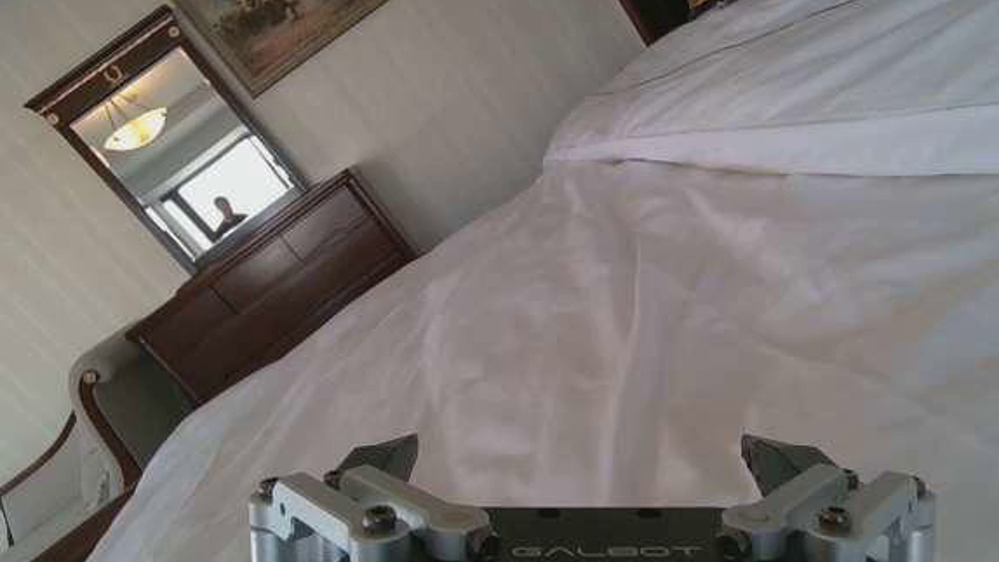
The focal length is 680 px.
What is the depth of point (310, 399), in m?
0.976
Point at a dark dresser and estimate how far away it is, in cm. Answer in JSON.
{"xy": [331, 244], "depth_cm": 293.3}
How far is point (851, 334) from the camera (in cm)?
38.4
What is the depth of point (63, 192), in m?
3.087
